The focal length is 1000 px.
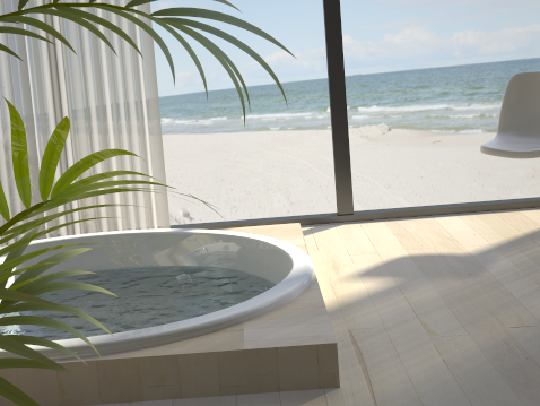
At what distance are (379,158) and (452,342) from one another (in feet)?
40.2

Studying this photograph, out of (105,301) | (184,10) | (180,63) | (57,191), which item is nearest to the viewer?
(57,191)

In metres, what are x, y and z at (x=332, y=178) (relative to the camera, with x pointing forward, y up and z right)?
(15.27, 0.38, 0.95)

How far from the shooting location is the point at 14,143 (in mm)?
951

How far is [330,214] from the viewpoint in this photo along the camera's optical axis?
4.92 m

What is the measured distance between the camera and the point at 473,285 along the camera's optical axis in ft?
11.9

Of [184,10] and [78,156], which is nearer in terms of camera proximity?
[184,10]

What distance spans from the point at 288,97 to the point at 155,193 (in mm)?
10421

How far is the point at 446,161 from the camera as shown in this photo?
15.1m

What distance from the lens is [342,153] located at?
15.8ft

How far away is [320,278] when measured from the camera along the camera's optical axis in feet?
12.7

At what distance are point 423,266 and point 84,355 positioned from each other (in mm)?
1655

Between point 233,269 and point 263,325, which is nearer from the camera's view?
point 263,325

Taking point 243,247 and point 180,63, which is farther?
point 180,63

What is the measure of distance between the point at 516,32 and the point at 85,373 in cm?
1293

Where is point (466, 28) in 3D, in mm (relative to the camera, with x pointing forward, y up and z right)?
(14729, 2550, 2861)

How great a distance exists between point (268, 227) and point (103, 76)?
1082 mm

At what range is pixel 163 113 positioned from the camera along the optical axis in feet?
48.6

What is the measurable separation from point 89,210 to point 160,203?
342 mm

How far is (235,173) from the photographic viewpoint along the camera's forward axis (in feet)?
49.7

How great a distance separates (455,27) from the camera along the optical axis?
1474cm

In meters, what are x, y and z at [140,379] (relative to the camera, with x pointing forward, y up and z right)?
(2.71, -0.48, -0.35)

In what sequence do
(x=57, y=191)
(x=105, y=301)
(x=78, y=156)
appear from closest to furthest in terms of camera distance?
(x=57, y=191)
(x=105, y=301)
(x=78, y=156)
